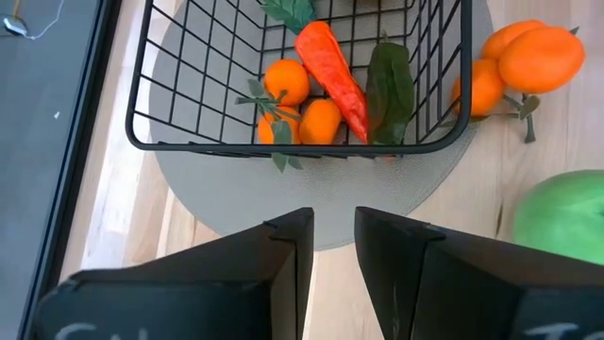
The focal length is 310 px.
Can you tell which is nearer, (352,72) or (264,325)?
(264,325)

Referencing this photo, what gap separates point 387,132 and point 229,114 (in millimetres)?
192

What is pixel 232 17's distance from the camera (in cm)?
36.0

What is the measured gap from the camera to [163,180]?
35.0 cm

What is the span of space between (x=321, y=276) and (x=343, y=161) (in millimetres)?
110

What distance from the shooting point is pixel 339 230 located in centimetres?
28.2

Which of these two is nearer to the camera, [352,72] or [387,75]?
[387,75]

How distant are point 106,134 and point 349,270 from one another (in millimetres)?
344

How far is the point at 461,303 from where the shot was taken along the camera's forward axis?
0.051 metres

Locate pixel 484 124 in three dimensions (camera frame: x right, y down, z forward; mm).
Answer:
(156, -42, 264)

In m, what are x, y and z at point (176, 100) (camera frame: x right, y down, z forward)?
(-0.155, -0.086, 0.365)

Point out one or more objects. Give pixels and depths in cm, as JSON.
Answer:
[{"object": "dark cucumber", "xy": [389, 87], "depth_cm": 22.2}, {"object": "carrot", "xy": [332, 69], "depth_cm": 27.3}]

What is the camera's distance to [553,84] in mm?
200

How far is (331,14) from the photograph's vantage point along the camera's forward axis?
323mm

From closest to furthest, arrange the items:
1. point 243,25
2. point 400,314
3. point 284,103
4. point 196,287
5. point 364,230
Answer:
point 196,287
point 400,314
point 364,230
point 284,103
point 243,25

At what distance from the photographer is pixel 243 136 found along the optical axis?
329mm

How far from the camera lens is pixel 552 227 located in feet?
0.617

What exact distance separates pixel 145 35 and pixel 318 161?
6.90 inches
